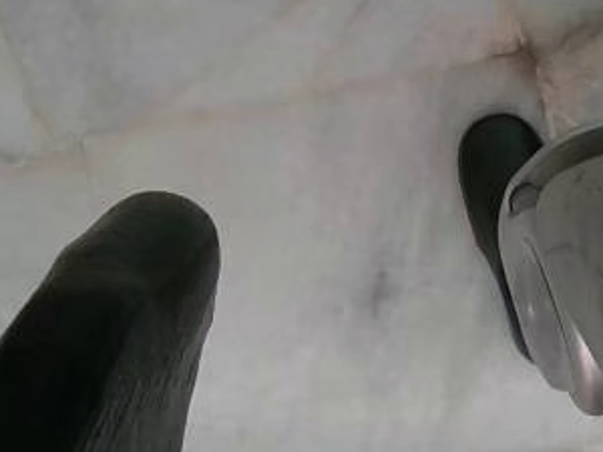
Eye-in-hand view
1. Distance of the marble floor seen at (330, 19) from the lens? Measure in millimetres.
about 595 millimetres
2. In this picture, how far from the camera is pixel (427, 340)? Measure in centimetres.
about 62.2 centimetres
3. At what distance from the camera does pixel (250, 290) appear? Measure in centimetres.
about 64.5 centimetres
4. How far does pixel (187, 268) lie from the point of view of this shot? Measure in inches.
about 3.6 inches
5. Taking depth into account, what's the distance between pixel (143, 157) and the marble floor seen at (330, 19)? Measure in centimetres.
about 18.2 centimetres
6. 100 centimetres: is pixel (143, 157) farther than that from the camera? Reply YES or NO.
NO
